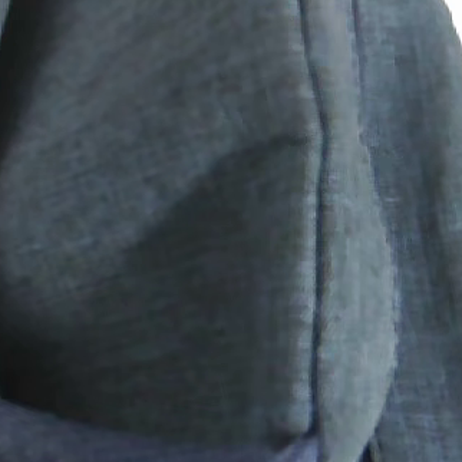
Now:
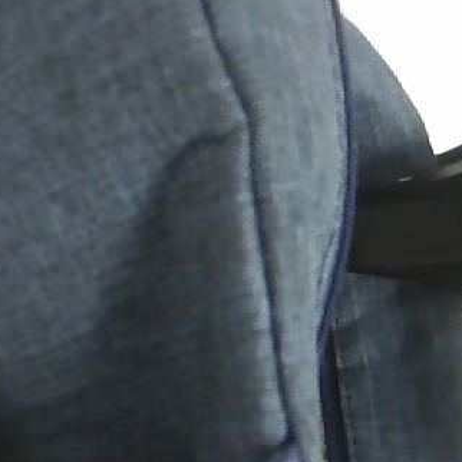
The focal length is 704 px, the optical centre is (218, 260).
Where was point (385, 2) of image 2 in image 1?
out of view
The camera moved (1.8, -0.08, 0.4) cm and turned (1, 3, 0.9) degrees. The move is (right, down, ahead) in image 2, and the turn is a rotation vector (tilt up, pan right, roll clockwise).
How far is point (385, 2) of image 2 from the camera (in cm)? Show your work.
Match in image 1: out of view, so can't triangulate
Estimated depth ≈ 65.7 cm
